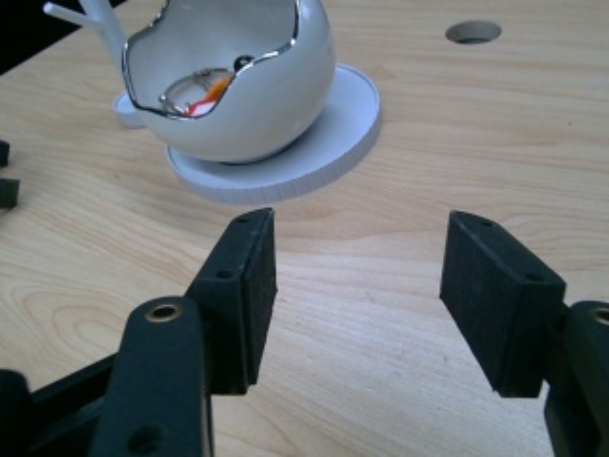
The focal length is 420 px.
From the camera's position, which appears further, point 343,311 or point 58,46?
point 58,46

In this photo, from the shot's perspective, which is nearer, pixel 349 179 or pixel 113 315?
pixel 113 315

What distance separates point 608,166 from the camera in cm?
23.4

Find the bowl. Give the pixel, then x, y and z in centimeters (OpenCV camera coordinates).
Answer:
[238, 90], at (-3.4, -7.2, 21.9)

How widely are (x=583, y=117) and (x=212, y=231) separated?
259 mm

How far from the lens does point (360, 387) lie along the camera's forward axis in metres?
0.184

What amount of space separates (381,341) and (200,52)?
25.3 cm

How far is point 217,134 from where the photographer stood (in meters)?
0.237

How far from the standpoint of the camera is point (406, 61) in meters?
0.362

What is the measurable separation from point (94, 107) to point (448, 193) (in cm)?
36.2

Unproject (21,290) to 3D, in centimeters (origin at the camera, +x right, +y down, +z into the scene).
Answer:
(-18.0, 3.9, 27.2)

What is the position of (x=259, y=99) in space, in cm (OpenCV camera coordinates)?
(-2.4, -6.9, 22.5)

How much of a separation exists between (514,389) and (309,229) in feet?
0.597

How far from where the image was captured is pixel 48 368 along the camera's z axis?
0.228 meters

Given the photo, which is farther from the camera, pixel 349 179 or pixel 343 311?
pixel 349 179

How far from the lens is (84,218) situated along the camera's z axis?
0.307 meters

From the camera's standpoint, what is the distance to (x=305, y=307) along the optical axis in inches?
8.57

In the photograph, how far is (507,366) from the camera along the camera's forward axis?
76mm
